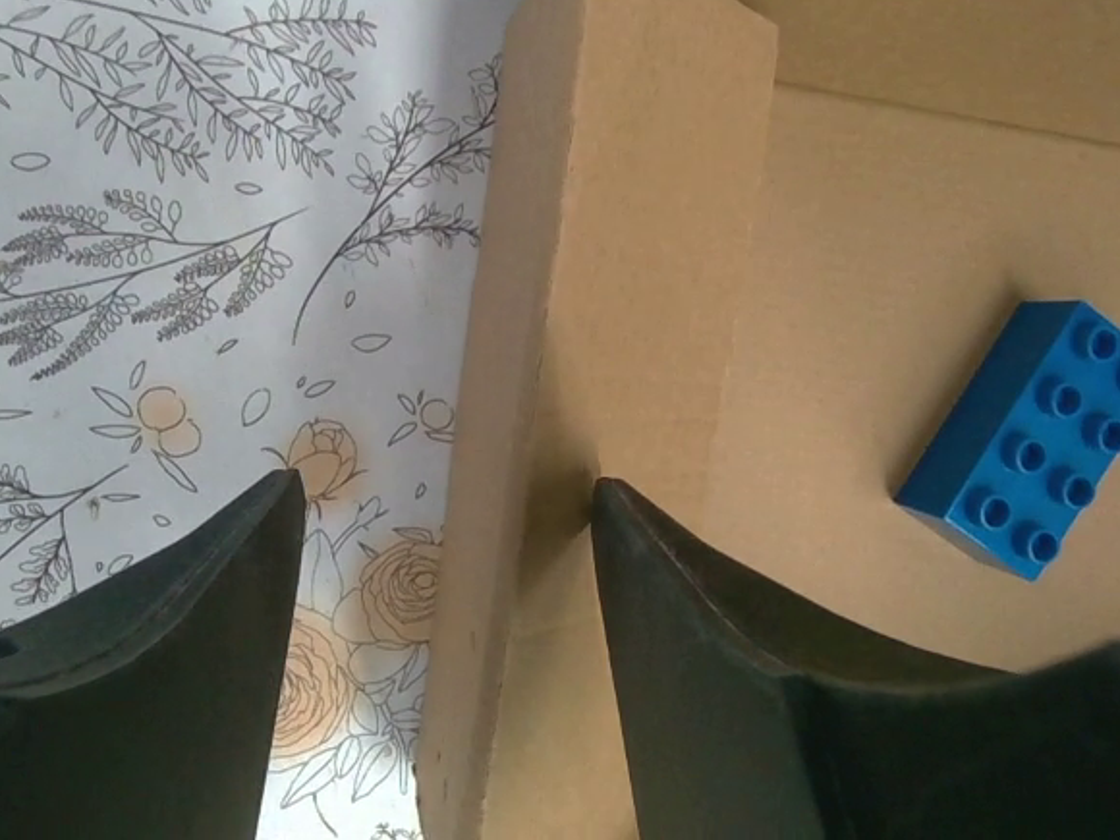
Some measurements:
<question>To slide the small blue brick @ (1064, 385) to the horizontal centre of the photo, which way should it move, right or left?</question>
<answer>left</answer>
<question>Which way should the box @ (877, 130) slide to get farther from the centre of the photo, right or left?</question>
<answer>right</answer>
